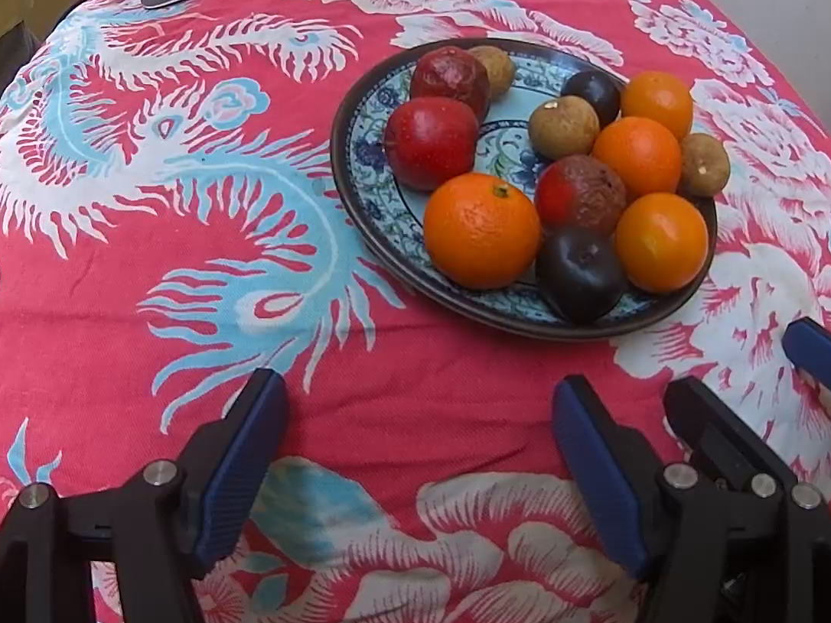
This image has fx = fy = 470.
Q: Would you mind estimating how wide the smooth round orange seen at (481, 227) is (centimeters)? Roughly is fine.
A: About 3 cm across.
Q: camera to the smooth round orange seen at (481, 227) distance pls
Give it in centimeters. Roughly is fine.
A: The depth is 12 cm.
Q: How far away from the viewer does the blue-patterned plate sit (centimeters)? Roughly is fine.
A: 15 cm from the camera.
